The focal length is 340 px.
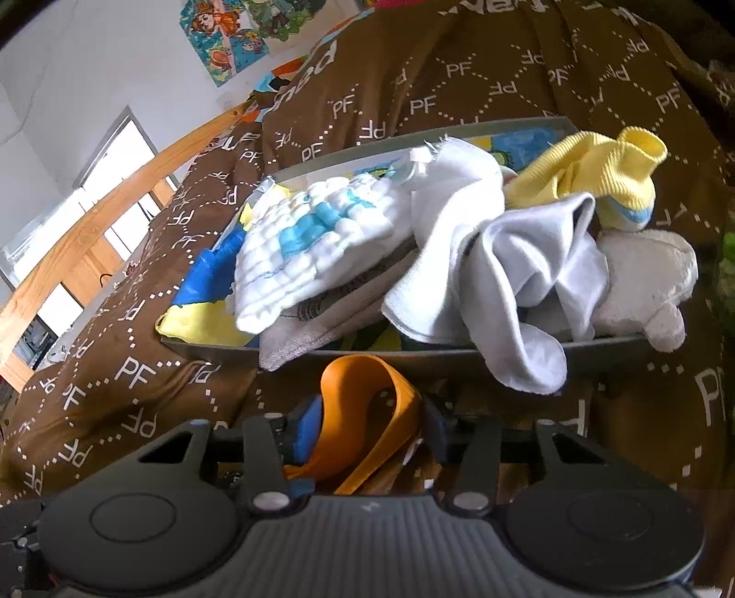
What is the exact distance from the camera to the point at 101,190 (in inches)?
55.30

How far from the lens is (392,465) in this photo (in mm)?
148

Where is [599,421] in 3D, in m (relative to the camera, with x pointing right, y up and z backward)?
(0.098, -0.044, -0.118)

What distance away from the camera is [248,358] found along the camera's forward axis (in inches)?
8.55

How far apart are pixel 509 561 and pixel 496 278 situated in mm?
95

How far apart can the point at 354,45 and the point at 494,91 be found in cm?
24.6

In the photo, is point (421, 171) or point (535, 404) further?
point (421, 171)

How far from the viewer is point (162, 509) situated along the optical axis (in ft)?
0.152

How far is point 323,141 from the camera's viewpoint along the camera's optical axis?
38.1 centimetres

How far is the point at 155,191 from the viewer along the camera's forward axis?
1.789ft

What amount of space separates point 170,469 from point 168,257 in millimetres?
340

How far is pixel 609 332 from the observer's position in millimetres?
119

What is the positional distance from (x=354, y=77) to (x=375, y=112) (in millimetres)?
84

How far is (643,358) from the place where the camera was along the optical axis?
0.116 m

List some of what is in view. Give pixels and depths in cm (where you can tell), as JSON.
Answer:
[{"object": "wooden bed rail", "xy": [92, 226], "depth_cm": 42.2}, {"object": "orange elastic band", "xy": [363, 414]}]

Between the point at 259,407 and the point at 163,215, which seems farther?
the point at 163,215

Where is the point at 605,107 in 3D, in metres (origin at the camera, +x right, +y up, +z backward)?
(0.217, 0.196, -0.214)

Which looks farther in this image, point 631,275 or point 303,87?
point 303,87
